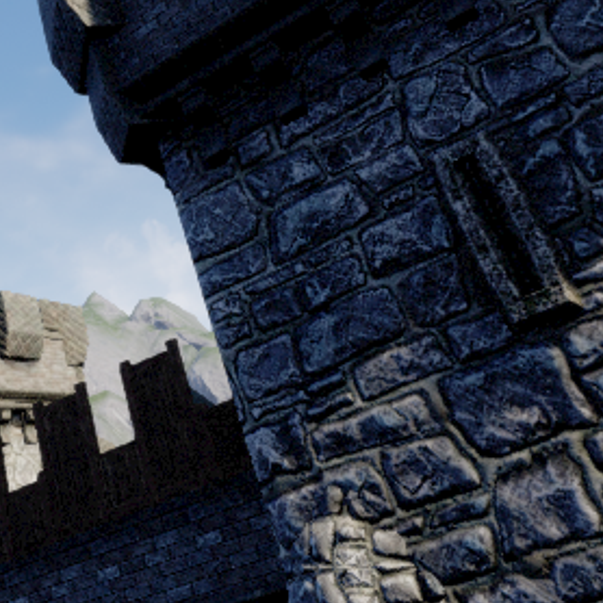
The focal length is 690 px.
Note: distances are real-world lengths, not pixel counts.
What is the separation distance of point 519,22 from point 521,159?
1.44m

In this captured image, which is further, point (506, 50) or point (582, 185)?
point (506, 50)

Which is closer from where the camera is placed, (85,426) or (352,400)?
(352,400)

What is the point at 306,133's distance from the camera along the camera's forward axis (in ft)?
25.0

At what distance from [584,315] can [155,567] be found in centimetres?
744

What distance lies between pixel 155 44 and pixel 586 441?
6.21 m

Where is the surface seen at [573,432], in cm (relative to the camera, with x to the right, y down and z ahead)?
(224, 104, 627)

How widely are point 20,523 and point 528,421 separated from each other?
8.73 meters

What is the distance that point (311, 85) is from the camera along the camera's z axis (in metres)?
7.69

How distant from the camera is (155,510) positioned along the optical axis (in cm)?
1086

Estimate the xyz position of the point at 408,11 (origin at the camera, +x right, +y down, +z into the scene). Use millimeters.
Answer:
(1144, -3174, 7357)

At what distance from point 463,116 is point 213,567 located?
718cm

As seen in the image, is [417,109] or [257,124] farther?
[257,124]

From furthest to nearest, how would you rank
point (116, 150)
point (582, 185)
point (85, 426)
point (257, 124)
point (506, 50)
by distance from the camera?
point (85, 426), point (116, 150), point (257, 124), point (506, 50), point (582, 185)

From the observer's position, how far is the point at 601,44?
6.57 metres

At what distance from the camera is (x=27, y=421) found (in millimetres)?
18424

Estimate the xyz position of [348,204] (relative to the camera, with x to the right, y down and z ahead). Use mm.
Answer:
(462, -1061, 7317)

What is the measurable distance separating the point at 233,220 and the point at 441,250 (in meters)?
2.36

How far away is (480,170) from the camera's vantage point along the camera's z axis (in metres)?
6.77

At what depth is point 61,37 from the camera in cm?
863

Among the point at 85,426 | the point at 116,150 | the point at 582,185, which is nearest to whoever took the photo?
the point at 582,185

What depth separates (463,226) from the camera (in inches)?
265

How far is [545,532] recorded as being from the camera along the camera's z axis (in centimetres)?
626
